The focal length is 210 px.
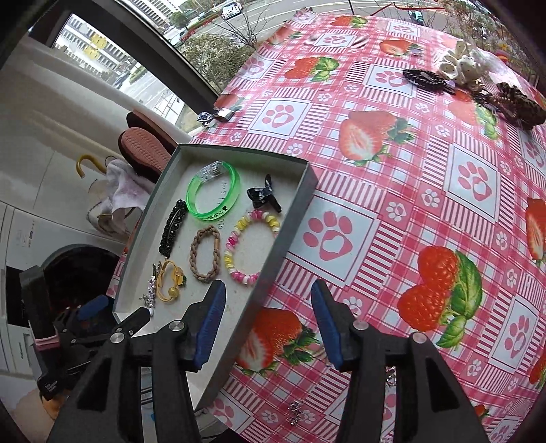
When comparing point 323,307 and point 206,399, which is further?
point 206,399

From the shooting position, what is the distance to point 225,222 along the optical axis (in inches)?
9.37

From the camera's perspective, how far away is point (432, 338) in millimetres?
123

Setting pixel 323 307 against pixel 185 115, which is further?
pixel 185 115

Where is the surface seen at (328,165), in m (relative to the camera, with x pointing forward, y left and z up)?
(0.208, -0.064, 0.072)

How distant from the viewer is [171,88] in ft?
1.80

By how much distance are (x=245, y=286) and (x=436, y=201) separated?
0.21 m

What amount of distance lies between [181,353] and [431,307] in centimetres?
18.9

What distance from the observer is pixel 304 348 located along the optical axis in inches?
6.75

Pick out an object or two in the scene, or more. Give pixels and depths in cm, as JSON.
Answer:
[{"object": "strawberry tablecloth", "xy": [426, 191], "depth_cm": 15.7}]

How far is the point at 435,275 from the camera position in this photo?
13.8 centimetres

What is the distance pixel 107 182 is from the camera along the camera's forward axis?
0.49 meters

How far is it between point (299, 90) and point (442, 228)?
0.851 feet

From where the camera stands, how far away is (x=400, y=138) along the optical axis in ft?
0.58

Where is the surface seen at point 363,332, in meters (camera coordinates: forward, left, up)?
(0.070, -0.038, -0.040)

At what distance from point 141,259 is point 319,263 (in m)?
0.27

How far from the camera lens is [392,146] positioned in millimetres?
181

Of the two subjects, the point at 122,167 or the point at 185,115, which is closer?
the point at 122,167
